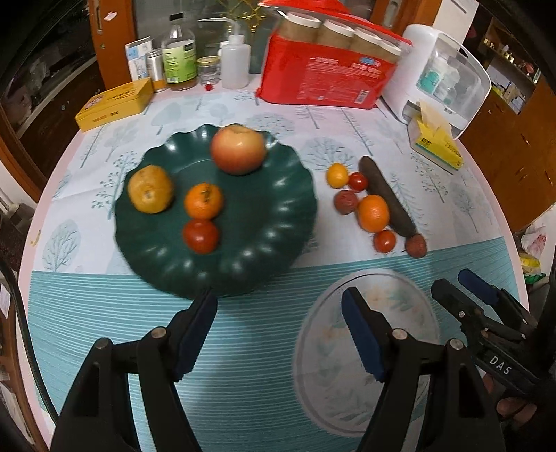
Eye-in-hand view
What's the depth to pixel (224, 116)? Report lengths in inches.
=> Somewhere near 13 inches.
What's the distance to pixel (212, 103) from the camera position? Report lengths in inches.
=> Roughly 14 inches from the viewpoint.
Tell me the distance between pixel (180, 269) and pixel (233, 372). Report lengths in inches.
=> Around 4 inches, point to point.
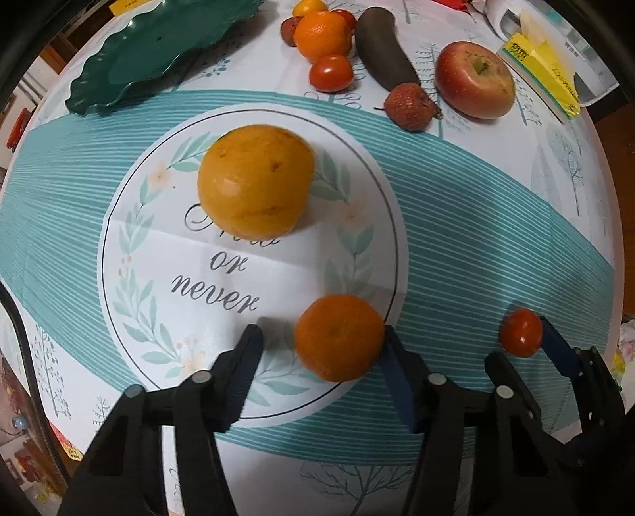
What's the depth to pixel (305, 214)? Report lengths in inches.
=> Somewhere near 5 inches.
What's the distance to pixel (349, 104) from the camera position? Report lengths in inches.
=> Roughly 5 inches from the viewpoint.
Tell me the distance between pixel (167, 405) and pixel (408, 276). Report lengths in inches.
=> Around 5 inches, point to point.
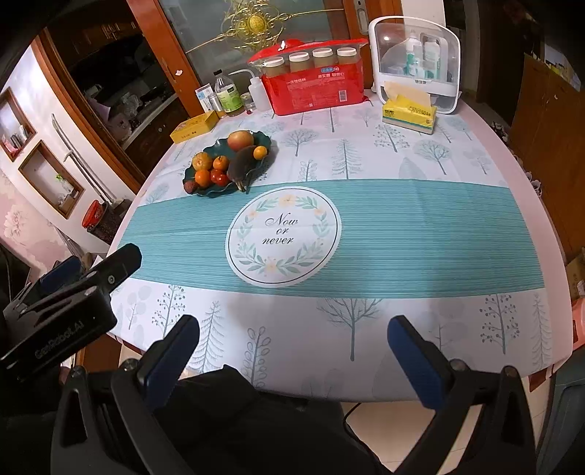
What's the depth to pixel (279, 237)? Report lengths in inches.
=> Somewhere near 15 inches.
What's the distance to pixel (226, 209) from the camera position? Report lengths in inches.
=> Roughly 18 inches from the viewpoint.
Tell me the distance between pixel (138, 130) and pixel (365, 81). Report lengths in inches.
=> Around 60 inches, point to point.
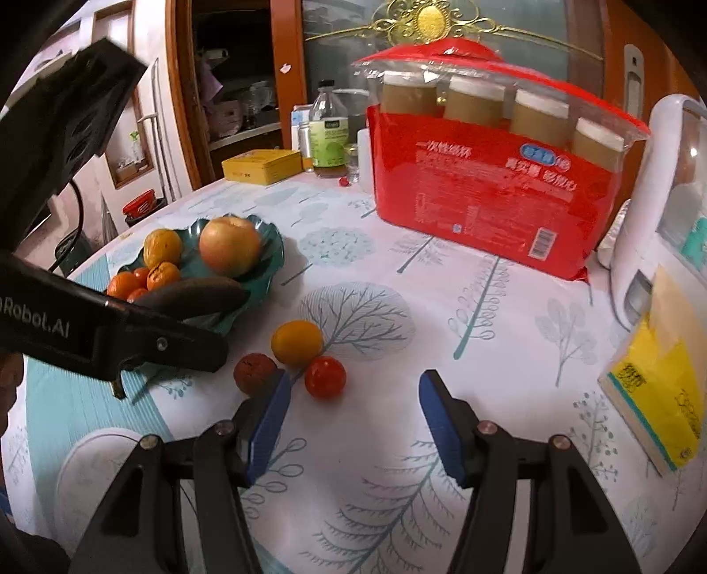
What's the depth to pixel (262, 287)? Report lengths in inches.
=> Somewhere near 9 inches.
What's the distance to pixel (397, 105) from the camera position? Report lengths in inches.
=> Roughly 8 inches from the viewpoint.
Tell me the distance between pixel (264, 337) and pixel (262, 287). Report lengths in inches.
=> Around 2 inches, point to point.
